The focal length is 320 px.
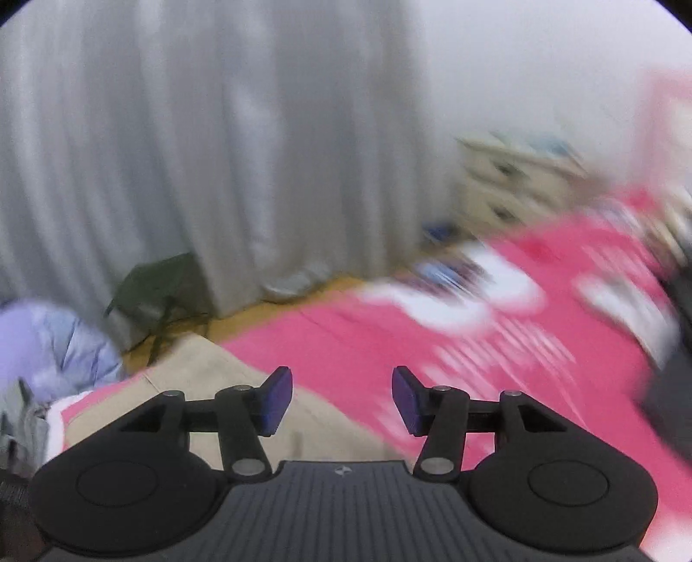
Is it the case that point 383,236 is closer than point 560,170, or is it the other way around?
point 560,170

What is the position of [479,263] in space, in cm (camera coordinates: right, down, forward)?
(16.9, -4.6, 38.5)

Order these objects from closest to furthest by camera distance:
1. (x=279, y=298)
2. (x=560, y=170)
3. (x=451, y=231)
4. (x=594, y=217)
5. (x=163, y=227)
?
(x=594, y=217) < (x=560, y=170) < (x=163, y=227) < (x=279, y=298) < (x=451, y=231)

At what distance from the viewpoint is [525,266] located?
1.237 ft

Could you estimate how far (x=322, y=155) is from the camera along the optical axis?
1.058m

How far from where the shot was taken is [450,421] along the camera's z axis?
0.244 ft

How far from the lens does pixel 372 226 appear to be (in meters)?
1.186

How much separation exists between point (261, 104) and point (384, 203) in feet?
1.911

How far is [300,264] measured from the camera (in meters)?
1.223

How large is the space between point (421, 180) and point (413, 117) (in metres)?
0.260

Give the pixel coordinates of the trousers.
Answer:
(216, 376)

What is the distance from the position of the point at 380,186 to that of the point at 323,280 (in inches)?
16.74

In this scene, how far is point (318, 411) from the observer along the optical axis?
199 millimetres

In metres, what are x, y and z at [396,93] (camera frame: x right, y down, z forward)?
(0.183, -0.773, 1.013)

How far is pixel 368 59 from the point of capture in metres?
0.911

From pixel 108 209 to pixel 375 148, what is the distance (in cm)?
97.0

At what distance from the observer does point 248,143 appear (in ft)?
3.011

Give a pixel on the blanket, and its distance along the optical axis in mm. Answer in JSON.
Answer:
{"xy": [389, 337], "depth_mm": 286}

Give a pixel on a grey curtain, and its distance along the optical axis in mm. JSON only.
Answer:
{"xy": [216, 151], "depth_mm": 893}

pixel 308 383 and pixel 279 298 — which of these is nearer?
pixel 308 383
